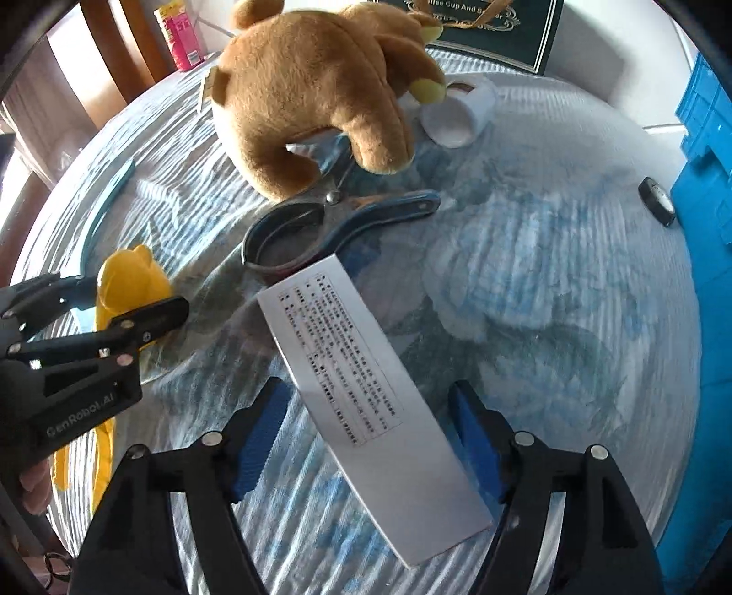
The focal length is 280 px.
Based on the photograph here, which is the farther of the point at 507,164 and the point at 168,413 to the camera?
the point at 507,164

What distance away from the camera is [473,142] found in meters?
0.182

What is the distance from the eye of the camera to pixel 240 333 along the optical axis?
135 millimetres

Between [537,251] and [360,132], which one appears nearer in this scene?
[360,132]

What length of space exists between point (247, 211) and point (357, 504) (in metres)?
0.177

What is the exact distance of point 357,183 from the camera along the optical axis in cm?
16.8

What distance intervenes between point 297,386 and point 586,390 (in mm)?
150

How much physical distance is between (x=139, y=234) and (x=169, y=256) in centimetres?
5.5

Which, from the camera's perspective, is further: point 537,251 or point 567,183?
point 567,183

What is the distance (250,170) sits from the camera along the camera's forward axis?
4.99 inches

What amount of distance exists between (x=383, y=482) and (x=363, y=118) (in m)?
0.143

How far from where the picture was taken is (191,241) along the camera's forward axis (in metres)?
0.159

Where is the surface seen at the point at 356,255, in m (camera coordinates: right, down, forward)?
(-0.005, -0.029, 0.148)

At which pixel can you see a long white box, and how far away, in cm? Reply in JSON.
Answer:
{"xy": [366, 394], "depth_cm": 10.0}

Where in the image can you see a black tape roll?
[657,202]

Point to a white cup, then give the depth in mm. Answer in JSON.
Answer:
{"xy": [458, 115], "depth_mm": 149}

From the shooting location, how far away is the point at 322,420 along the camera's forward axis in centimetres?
9.7

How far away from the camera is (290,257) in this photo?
0.146 metres

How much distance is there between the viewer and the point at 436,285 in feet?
0.462

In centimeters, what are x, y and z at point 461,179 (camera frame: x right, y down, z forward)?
(6.5, -8.7, 16.7)
